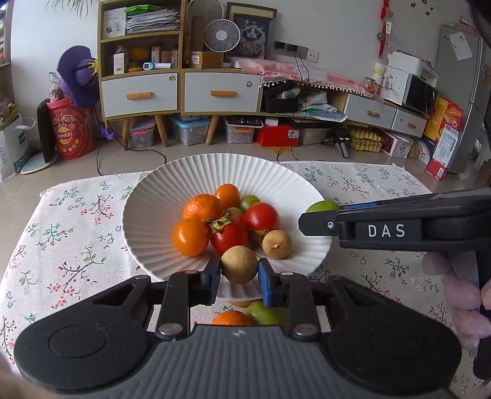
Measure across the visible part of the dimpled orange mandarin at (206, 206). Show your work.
Actual size: about 3.7 cm
Endpoints: (185, 204), (222, 209)
Size in pixels = sqrt((222 - 185)^2 + (209 - 204)^2) = 37 px
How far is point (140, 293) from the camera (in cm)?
8.0
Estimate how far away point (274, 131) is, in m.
1.15
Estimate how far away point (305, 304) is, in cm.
7.5
